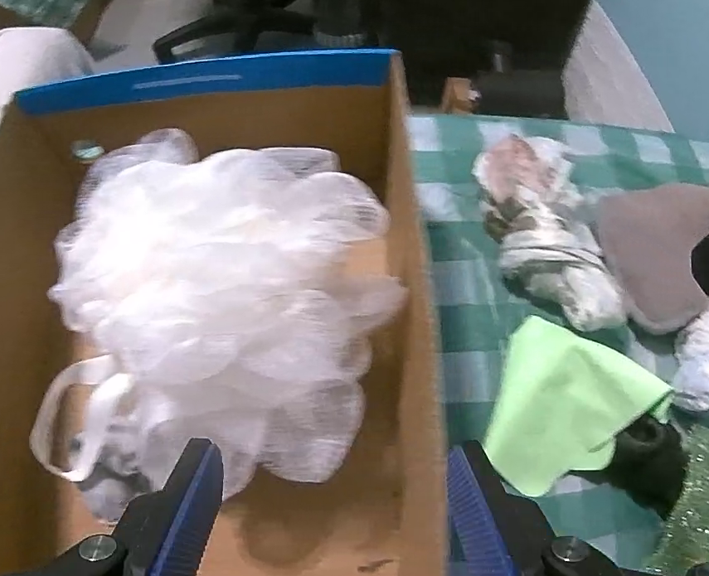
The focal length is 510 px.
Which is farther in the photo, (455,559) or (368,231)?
(455,559)

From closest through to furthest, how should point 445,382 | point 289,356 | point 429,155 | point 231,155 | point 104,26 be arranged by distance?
point 289,356, point 231,155, point 445,382, point 429,155, point 104,26

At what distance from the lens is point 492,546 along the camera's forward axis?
8.0cm

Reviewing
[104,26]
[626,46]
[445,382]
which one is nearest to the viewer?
[445,382]

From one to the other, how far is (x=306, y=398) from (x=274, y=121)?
0.550 feet

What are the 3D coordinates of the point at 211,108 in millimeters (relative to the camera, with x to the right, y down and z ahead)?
(-79, -102, 266)

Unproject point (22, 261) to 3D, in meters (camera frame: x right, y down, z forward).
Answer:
(-0.193, -0.018, 0.253)

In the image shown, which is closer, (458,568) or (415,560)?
(415,560)

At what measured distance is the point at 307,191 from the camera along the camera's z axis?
21.0 cm

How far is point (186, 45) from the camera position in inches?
54.65

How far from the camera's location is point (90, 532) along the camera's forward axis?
0.765ft

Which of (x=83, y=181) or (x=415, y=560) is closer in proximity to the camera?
(x=415, y=560)

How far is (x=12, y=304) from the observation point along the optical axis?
0.789 ft

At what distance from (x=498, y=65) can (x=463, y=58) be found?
94 mm

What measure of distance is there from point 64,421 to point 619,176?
1.369 ft

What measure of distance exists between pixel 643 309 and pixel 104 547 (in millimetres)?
309

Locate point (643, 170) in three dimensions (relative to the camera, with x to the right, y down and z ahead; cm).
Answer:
(22.9, -9.6, 35.0)

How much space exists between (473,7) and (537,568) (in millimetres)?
1141

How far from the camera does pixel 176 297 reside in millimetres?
171

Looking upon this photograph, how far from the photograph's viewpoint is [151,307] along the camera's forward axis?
169mm

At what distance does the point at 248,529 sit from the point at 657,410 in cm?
22.1

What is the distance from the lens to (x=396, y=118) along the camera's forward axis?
23.7 cm

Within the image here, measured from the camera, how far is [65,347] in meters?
0.279
